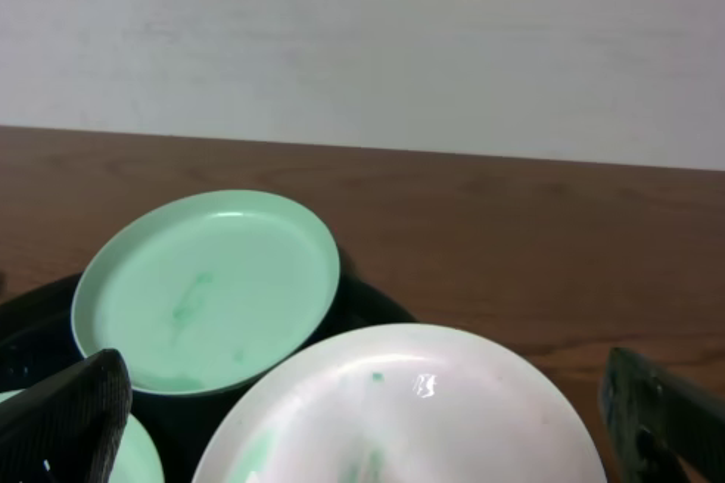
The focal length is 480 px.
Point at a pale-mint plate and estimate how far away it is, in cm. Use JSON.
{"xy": [208, 284], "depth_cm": 34.8}
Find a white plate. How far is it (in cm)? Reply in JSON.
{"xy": [405, 402], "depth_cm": 26.8}
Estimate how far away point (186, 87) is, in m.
0.626
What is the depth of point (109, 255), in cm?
35.2
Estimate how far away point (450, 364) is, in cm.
27.4
